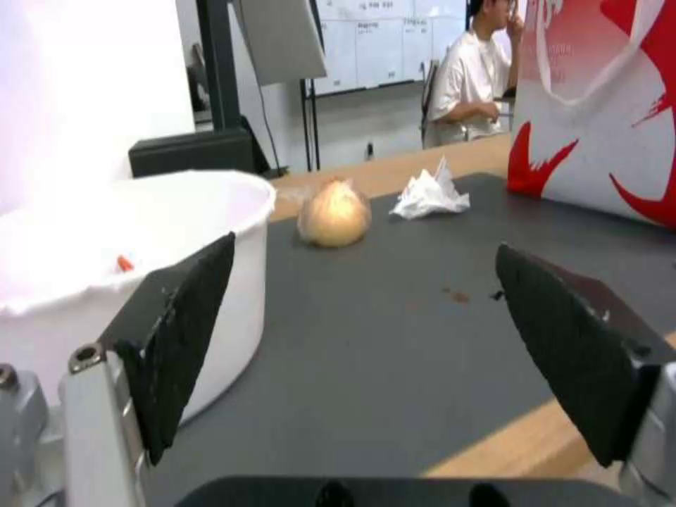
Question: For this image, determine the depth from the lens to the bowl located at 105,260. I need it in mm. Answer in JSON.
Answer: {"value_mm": 328}

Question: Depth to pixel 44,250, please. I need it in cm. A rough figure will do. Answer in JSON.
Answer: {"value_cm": 29}

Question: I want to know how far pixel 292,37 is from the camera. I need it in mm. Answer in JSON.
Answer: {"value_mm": 1745}

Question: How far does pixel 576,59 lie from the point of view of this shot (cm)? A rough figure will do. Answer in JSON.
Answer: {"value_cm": 39}

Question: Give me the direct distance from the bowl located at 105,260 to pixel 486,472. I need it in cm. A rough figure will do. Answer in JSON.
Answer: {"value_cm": 35}

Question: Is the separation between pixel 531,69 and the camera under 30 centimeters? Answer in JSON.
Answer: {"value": false}

